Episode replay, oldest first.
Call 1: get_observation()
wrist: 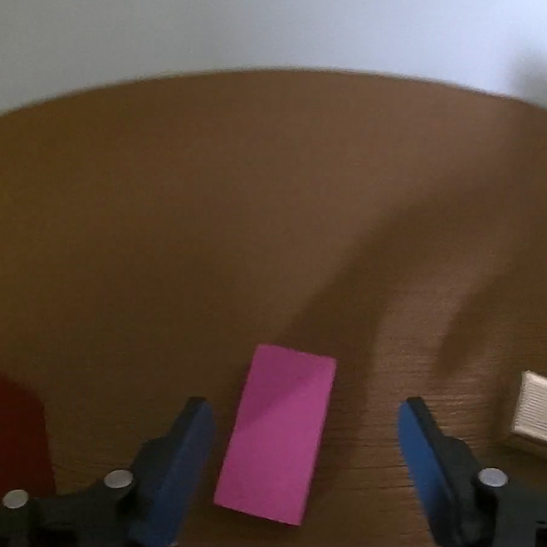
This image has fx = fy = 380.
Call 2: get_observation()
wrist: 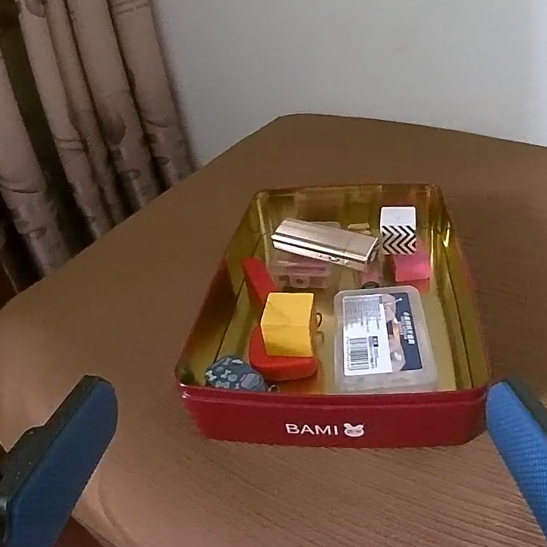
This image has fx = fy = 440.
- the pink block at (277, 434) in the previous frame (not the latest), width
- Around 1.4 inches
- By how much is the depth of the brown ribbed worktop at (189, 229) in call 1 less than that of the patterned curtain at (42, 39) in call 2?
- 16.9 inches
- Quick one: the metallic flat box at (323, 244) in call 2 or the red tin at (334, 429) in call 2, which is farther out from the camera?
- The metallic flat box
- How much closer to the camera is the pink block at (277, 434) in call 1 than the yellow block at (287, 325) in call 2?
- 5.8 inches
